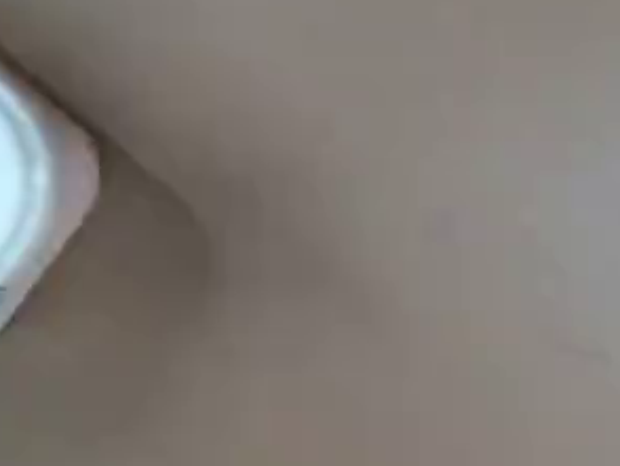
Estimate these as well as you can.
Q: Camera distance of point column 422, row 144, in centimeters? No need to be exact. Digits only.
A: 52
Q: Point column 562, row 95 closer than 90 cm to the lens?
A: yes
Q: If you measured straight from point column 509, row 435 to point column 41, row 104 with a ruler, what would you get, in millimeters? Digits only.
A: 359
